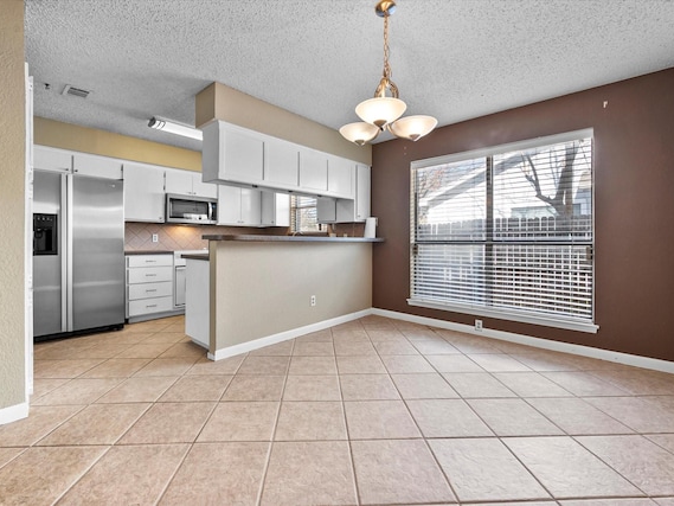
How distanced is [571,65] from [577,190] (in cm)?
107

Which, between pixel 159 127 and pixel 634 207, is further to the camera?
pixel 159 127

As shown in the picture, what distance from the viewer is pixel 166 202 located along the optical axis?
456 centimetres

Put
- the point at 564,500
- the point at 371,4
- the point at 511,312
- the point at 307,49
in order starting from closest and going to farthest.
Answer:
the point at 564,500 < the point at 371,4 < the point at 307,49 < the point at 511,312

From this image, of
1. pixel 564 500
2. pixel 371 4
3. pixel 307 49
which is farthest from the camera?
pixel 307 49

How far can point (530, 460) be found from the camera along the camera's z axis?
5.10 feet

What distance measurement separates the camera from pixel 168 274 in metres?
4.44

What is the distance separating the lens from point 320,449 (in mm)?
1596

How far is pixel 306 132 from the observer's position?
12.2 feet

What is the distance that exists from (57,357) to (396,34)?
3845mm

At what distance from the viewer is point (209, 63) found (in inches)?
101

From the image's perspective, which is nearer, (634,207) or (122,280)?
(634,207)

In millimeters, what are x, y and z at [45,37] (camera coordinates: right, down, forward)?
(-2064, -1525, 2229)

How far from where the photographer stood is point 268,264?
323cm

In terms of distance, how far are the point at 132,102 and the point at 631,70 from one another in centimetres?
449

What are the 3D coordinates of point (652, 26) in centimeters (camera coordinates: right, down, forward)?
(205, -147, 218)

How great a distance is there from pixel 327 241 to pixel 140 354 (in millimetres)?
2147

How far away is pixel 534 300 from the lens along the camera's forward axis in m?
3.33

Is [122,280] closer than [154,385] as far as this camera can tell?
No

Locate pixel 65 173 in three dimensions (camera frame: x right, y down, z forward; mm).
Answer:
(-2943, -860, 3422)

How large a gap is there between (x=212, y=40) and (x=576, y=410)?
3.43 metres

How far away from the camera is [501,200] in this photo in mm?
3516

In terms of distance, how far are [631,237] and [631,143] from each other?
0.79 meters
